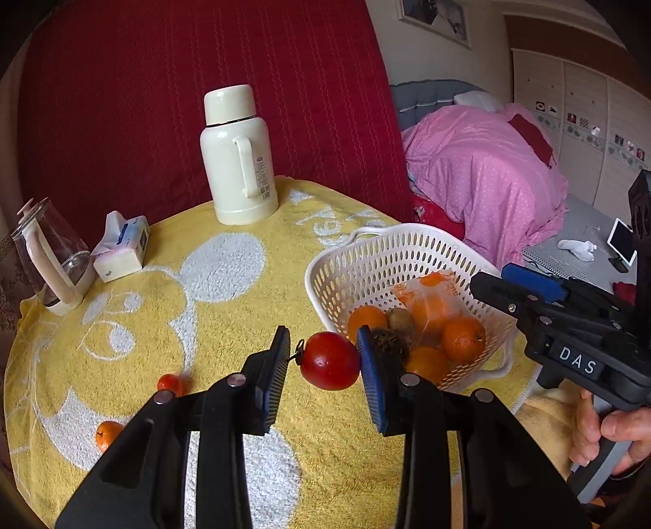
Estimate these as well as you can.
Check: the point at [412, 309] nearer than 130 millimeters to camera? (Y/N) N
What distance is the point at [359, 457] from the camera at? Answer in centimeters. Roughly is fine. Maybe 15 centimeters.
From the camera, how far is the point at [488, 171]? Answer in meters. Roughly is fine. The depth is 0.83 meters.
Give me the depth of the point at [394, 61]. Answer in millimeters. It's about 1145 millimeters away.
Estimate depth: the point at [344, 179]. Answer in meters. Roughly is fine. That's 1.02 meters.
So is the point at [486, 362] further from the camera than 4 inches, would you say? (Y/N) Y
